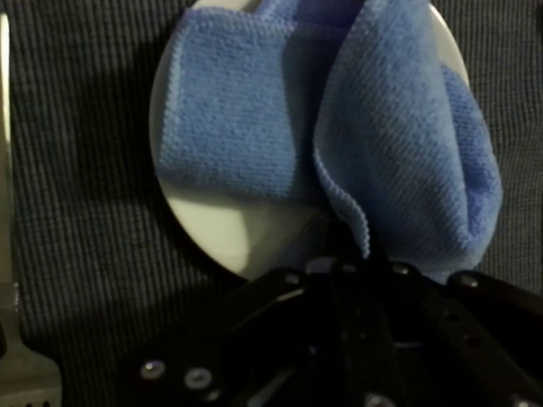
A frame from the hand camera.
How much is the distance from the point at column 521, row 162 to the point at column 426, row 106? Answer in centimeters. Roughly 11.2 centimeters
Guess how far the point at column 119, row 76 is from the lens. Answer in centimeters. Roughly 16.3 centimeters
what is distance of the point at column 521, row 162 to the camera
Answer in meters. Roughly 0.207 meters
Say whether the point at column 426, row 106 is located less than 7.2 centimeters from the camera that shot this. No
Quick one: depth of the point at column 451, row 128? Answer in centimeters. Roughly 13.2 centimeters
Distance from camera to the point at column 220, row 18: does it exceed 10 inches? No
